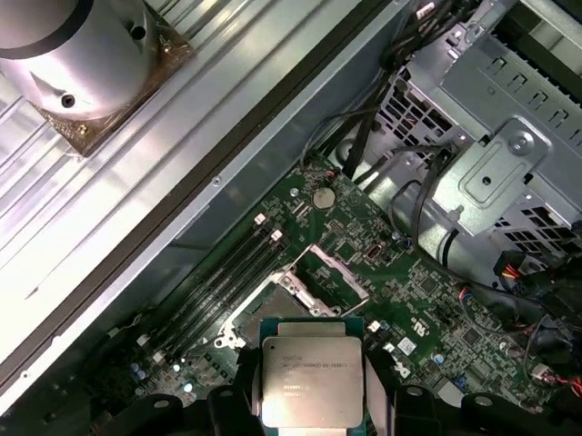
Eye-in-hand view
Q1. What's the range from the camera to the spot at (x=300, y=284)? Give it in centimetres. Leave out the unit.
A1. 31.6

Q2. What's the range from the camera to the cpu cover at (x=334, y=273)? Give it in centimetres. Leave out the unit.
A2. 32.7

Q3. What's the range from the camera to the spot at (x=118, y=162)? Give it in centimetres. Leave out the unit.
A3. 37.0

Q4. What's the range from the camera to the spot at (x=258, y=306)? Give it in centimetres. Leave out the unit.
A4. 32.4

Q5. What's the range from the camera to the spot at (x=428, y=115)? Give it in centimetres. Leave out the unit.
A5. 27.6

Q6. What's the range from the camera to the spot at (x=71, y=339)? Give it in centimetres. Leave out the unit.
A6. 18.2

